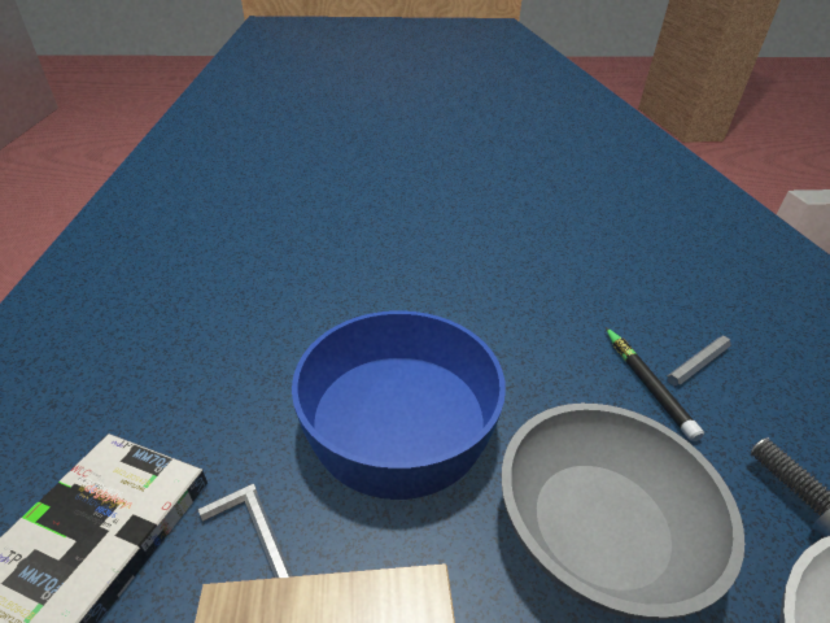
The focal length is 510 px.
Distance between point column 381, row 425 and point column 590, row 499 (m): 0.106
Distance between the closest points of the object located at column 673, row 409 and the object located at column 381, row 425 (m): 0.094
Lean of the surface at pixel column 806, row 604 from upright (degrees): 37
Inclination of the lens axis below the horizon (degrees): 39
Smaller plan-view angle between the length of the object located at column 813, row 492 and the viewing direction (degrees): 25
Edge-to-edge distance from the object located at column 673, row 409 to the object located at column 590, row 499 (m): 0.033
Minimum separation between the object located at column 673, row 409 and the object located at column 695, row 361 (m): 0.008
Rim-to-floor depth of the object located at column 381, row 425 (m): 0.030
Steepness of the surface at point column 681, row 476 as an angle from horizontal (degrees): 60
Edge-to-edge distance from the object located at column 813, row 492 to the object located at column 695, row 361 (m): 0.051
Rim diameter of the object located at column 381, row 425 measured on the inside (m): 0.098
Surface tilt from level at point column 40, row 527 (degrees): 0
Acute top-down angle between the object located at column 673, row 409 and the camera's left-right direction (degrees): 75
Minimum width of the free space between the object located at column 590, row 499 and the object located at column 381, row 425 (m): 0.009
